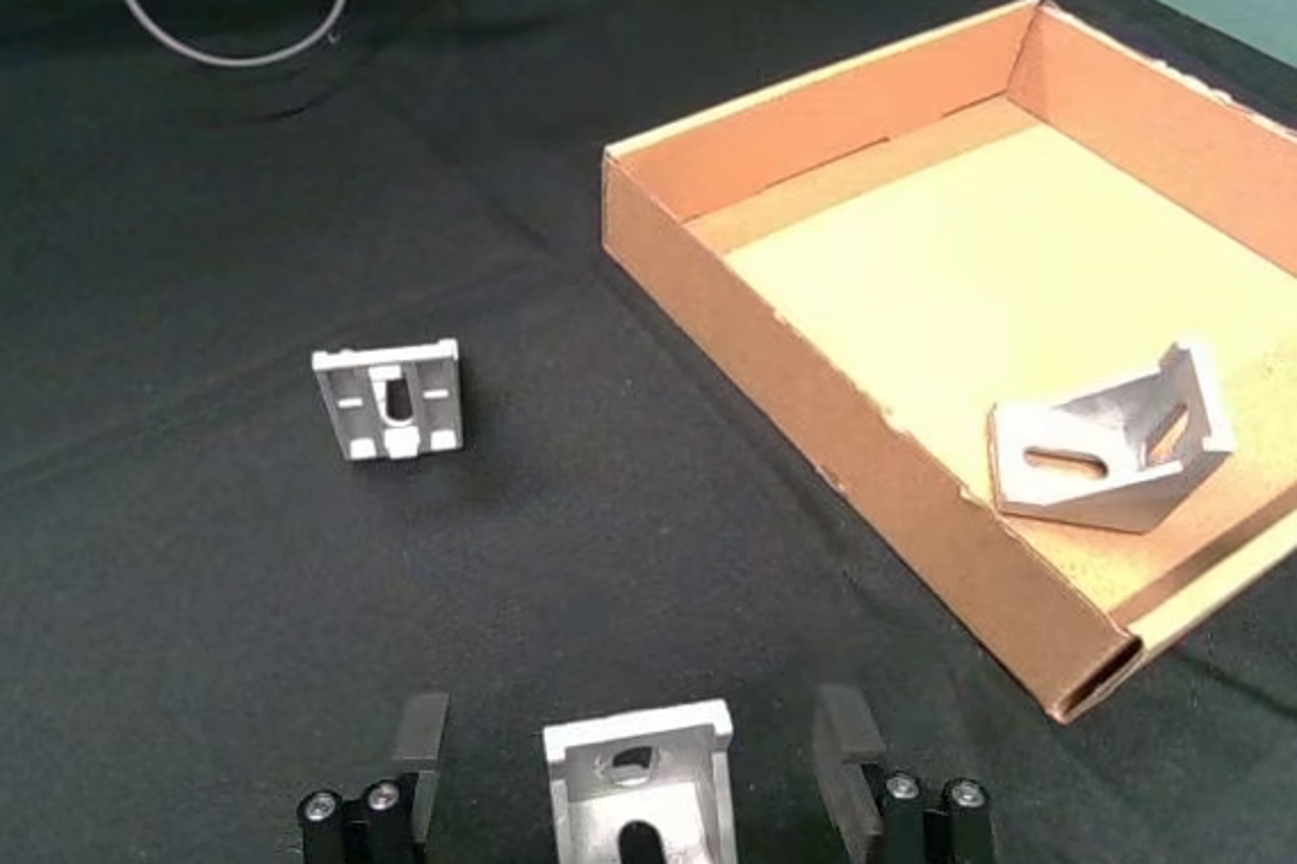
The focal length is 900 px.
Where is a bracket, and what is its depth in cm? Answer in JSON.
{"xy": [1111, 454], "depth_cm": 24.5}
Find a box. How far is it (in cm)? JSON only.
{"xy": [994, 208], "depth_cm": 32.7}
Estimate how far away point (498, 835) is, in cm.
19.3
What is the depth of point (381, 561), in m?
0.236
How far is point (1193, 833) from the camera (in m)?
0.194
